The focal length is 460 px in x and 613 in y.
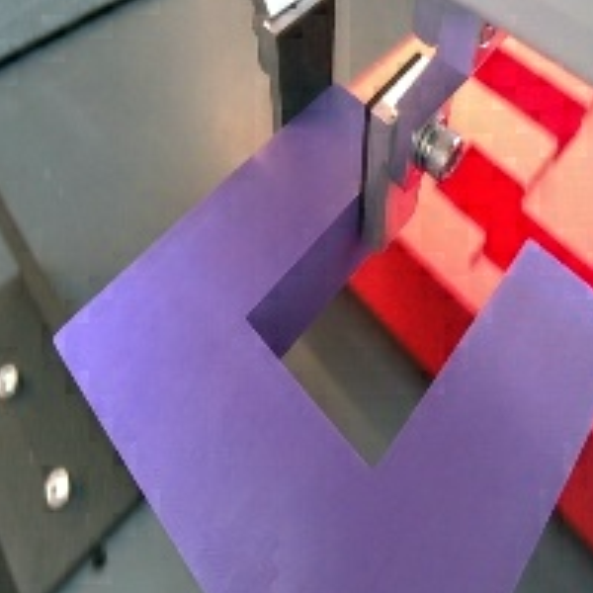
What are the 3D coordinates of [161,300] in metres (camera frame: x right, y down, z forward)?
(-0.035, 0.001, 0.121)

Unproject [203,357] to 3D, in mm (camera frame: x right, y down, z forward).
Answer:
(-22, 11, 114)

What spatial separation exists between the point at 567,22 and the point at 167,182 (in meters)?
0.257

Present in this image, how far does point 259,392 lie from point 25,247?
0.148 m

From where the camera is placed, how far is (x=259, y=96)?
0.323m

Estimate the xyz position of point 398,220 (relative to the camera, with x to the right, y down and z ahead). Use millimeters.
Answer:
(32, -17, 141)

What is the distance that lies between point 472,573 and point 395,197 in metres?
0.076

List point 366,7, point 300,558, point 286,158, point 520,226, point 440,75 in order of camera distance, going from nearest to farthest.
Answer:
point 300,558
point 440,75
point 286,158
point 520,226
point 366,7

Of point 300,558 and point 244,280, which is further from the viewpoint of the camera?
point 244,280

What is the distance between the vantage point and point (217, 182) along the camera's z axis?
0.288 meters

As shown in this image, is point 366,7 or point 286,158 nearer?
point 286,158

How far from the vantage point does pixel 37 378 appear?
0.224 metres

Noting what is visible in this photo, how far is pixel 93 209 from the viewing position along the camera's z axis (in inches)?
10.95

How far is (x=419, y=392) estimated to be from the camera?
22.7cm

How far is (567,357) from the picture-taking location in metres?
0.110

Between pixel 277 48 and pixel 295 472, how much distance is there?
9.1cm

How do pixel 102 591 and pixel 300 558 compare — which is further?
pixel 102 591

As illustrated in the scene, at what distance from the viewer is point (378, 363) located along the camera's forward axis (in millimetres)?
234

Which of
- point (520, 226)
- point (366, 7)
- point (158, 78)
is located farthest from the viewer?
point (366, 7)

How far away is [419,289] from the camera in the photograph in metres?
0.205

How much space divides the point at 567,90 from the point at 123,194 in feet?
0.858

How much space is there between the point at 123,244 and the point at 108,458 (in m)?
0.097

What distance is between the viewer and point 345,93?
0.518ft
